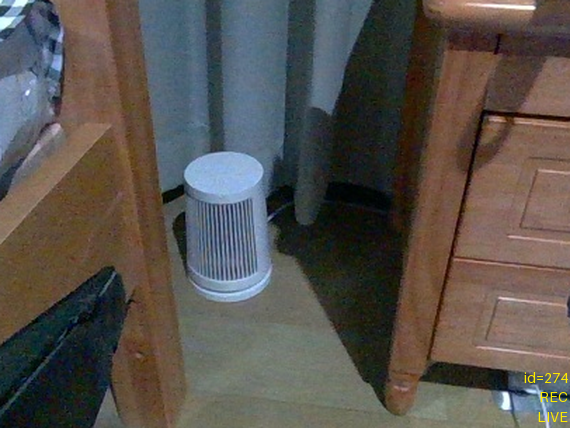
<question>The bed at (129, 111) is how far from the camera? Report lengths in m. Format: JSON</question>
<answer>{"answer_m": 0.439}</answer>
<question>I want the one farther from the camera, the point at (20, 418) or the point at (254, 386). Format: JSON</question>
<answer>{"answer": "point at (254, 386)"}</answer>
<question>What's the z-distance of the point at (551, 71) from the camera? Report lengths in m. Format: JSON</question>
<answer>{"answer_m": 0.374}</answer>
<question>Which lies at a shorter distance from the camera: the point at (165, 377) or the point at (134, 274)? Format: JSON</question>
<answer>{"answer": "point at (134, 274)"}</answer>
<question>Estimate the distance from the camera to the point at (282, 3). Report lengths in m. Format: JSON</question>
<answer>{"answer_m": 0.783}</answer>
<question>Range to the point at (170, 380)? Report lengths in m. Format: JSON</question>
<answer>{"answer_m": 0.633}</answer>
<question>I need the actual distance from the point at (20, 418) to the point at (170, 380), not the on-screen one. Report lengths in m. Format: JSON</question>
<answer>{"answer_m": 0.588}</answer>
